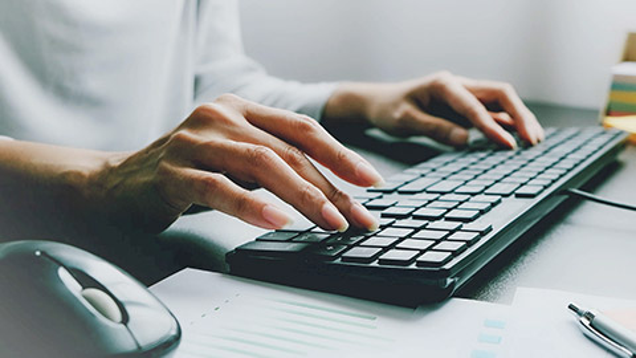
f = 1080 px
Query: Length of the keycap near (273,248) (longest side) in cm?
Result: Approx. 4.2cm
Query: Compute the depth of the keycap near (273,248) in camera coordinates. In cm, please.
Result: Approx. 63.5cm
